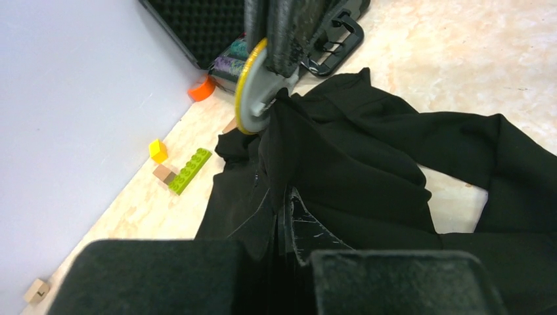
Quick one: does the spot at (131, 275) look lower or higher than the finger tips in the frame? lower
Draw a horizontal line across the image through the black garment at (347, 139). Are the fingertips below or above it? below
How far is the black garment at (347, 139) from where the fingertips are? 8.6 inches
